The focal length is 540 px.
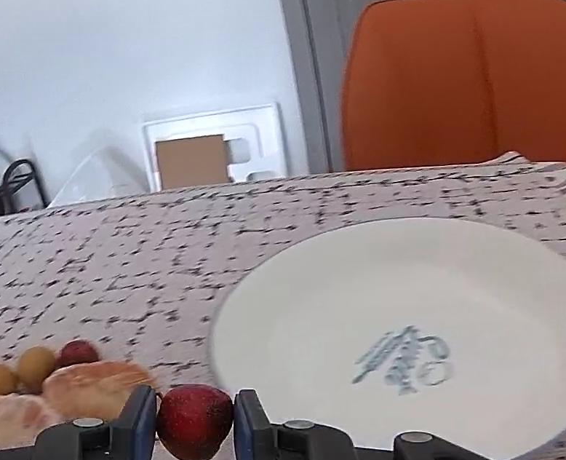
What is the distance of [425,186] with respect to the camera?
0.487 metres

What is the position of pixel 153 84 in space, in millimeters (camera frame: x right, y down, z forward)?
(-425, -497, 1752)

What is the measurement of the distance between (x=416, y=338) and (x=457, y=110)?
54.0 cm

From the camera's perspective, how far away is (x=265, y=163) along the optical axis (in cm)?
180.2

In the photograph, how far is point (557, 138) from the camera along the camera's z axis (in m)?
0.741

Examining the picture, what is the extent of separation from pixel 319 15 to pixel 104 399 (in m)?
1.542

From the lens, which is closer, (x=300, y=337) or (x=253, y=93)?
(x=300, y=337)

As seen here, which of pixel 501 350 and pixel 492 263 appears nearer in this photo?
pixel 501 350

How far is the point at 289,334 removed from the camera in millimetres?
302

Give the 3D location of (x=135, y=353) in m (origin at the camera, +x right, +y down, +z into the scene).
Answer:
(-0.091, 0.077, 0.325)

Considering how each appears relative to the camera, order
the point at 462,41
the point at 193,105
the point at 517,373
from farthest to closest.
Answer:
the point at 193,105 > the point at 462,41 > the point at 517,373

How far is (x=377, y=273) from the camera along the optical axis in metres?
0.339

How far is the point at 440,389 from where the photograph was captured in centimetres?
25.8

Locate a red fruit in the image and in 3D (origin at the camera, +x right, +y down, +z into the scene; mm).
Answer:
(195, 421), at (-20, 45, 122)

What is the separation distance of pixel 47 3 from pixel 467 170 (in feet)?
5.445

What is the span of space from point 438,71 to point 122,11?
1.275m

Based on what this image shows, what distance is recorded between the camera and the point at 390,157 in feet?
2.345

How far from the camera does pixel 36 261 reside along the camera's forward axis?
1.535 ft
